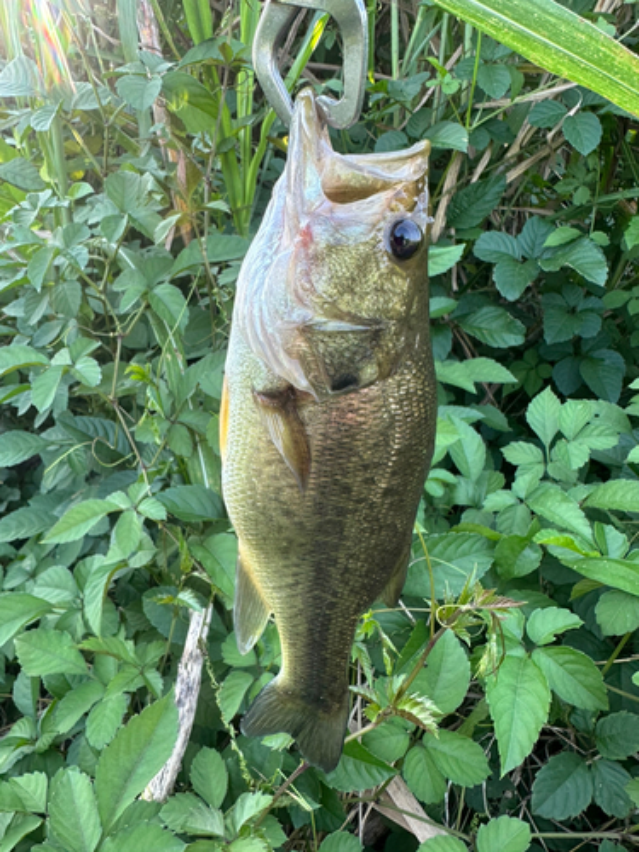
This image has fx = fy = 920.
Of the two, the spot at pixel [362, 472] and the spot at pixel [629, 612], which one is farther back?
spot at pixel [629, 612]
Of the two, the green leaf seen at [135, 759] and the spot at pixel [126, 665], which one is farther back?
spot at pixel [126, 665]
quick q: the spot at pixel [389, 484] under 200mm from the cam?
Nope
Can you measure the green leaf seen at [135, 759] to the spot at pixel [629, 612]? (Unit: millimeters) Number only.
362
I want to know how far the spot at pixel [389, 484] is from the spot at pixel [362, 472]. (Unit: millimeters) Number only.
15
